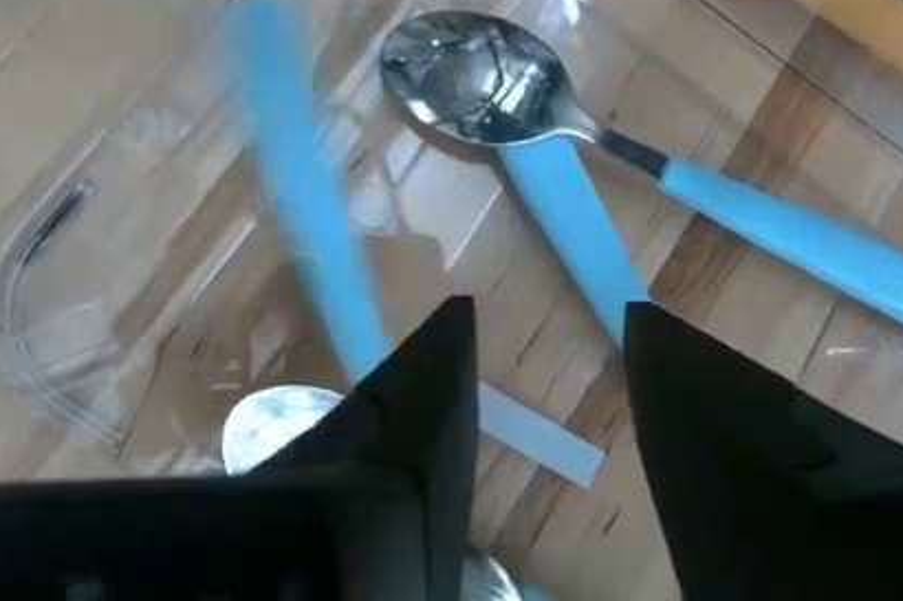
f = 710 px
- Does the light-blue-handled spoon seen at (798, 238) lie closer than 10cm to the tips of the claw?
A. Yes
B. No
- A
